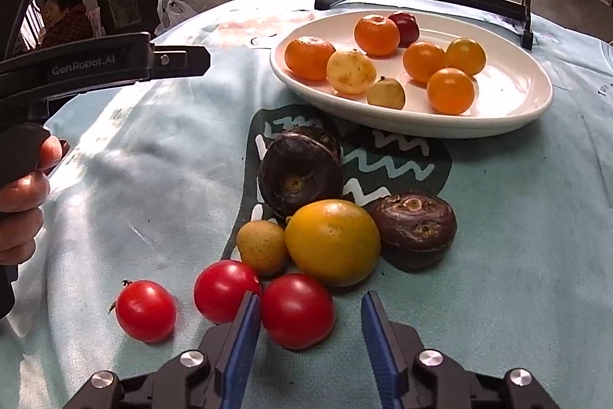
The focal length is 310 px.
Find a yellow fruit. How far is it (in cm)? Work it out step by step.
Pixel: (331, 237)
Edges: (290, 218), (376, 263)
Apparent size = sqrt((376 - 290)**2 + (263 - 218)**2) = 97 px
Physical size ~ 4.1 cm
Depth = focal length * physical size / apparent size = 310 * 4.1 / 97 = 13.1 cm
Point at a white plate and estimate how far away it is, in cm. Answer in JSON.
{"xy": [513, 89], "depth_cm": 22.5}
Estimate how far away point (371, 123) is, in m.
0.18
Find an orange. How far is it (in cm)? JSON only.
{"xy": [451, 91], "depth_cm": 18.5}
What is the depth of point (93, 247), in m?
0.17
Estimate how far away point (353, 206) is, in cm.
13.4
